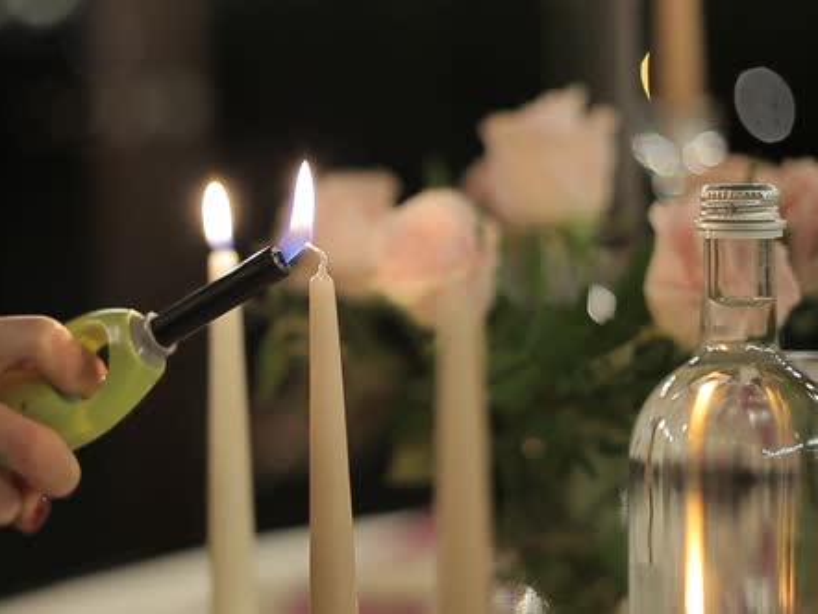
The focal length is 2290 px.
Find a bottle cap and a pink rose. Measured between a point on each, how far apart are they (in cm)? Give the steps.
Bottle cap: pixel (741, 211), depth ≈ 97.2 cm
Pink rose: pixel (689, 272), depth ≈ 111.1 cm
Difference in the image plane ≈ 2.4 cm
Depth difference = 111.1 - 97.2 = 13.9 cm
Total distance = √(difference in the image plane² + depth difference²) = √(2.4² + 13.9²) = 14.1 cm
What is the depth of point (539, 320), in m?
1.257
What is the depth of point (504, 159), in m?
1.338
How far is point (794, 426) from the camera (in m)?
1.002
